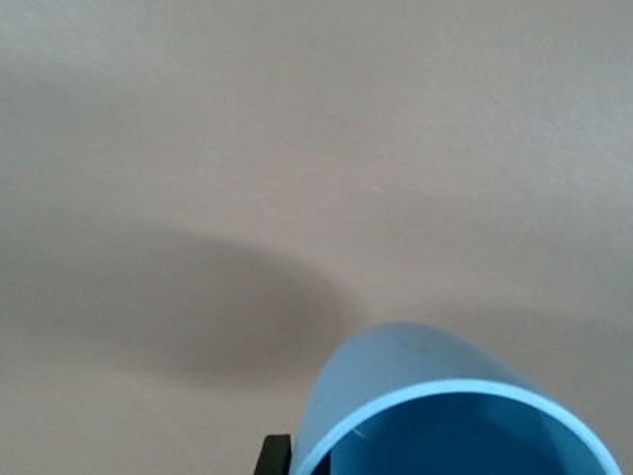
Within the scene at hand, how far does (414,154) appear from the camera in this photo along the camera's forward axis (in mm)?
263

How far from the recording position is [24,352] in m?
0.280

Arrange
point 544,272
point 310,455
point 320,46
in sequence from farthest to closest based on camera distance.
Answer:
point 544,272
point 320,46
point 310,455

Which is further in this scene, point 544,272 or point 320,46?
point 544,272

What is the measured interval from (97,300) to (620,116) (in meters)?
0.261

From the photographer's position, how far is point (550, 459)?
15.3cm

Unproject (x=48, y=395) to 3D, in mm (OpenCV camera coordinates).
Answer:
(-136, 80, 284)

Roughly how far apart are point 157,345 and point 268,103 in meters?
0.129

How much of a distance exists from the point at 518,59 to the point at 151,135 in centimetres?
16.8

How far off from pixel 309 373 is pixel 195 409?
2.44 inches

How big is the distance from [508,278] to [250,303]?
12.7 centimetres

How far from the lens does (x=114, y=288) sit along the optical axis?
27.4 cm

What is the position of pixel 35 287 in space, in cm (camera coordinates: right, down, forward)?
(-13.5, 2.4, 27.4)

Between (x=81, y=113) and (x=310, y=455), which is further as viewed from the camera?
(x=81, y=113)

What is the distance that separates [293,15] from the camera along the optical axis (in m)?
0.252

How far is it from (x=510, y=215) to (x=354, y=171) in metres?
0.078

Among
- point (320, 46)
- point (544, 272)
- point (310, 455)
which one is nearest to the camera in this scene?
point (310, 455)

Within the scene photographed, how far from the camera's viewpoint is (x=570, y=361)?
28.3 cm

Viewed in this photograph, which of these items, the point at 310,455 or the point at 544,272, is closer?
the point at 310,455

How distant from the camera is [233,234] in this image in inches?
10.62

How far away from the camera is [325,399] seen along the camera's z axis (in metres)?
0.152

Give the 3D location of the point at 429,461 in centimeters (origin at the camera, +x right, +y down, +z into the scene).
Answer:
(4.3, 8.6, 21.1)

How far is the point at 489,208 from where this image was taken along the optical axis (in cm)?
26.8
